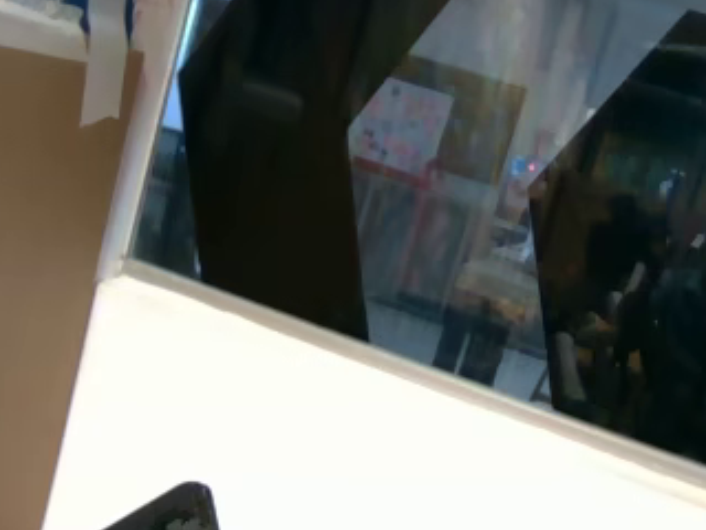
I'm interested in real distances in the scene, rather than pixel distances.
The Euclidean distance from pixel [157, 257] to pixel [336, 431] measures 0.291 metres.
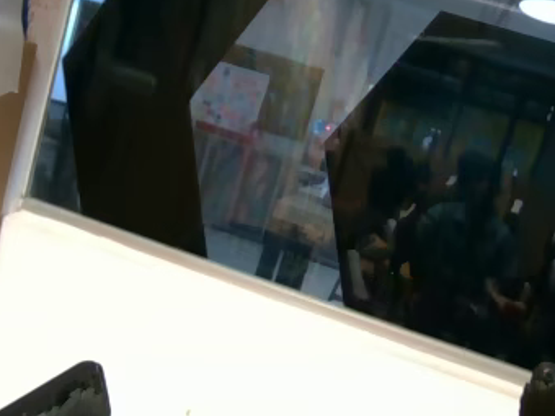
The Euclidean distance from pixel [510, 266] to pixel [39, 333] measures 0.689 metres.
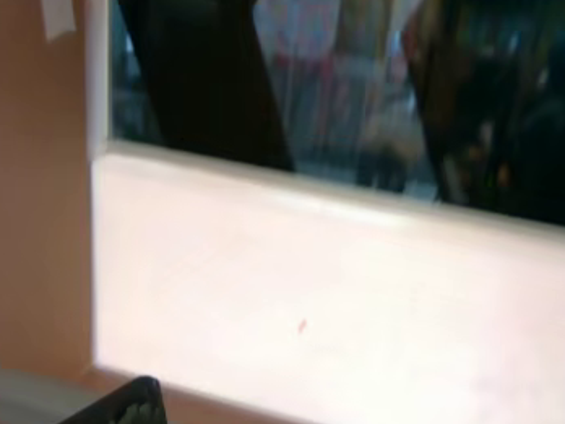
The Euclidean distance from pixel [388, 333] to pixel [541, 114] measures 0.366 metres.
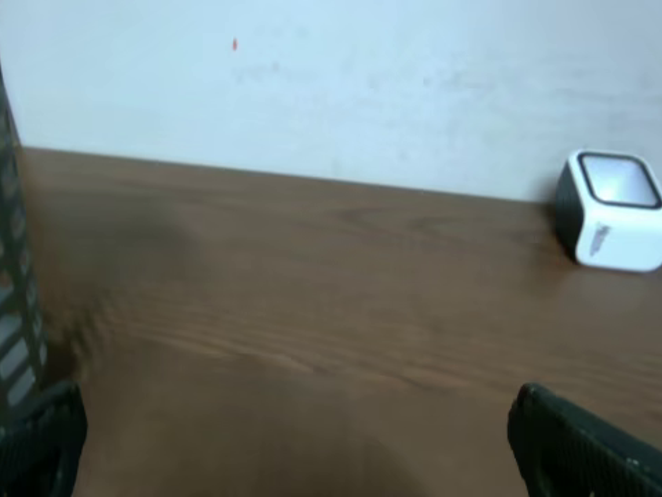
The Euclidean distance from pixel [548, 76] to pixel [603, 396] measures 0.374 metres.
